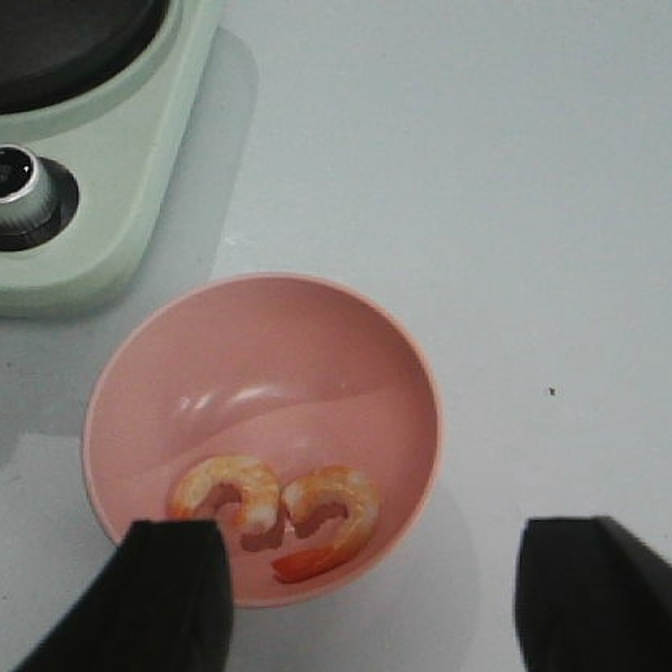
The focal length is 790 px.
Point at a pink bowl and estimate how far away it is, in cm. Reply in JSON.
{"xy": [284, 368], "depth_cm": 35.2}
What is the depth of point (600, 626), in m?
0.090
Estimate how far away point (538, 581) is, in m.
0.103
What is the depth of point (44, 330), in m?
0.384
